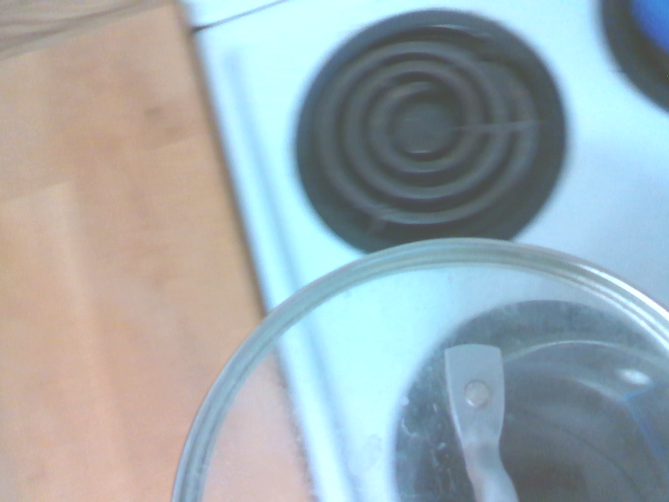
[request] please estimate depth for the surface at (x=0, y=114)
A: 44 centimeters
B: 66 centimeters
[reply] A
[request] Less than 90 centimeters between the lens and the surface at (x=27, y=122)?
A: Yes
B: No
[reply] A
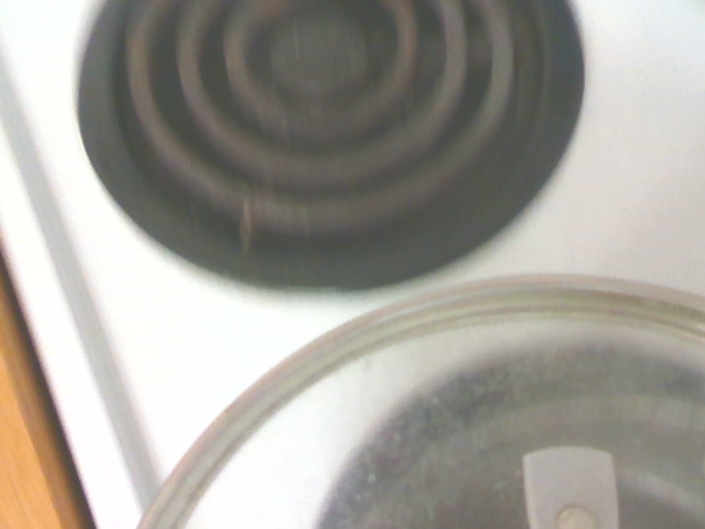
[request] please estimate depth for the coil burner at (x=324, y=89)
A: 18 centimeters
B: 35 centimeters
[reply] B
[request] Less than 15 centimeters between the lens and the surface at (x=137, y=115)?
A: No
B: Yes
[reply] A
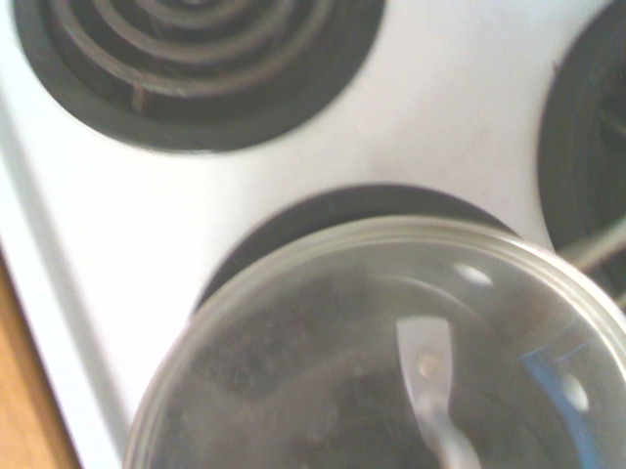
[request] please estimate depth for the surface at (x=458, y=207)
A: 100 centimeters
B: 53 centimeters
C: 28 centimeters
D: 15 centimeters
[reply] C
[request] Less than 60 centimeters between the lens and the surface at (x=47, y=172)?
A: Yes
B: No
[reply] A
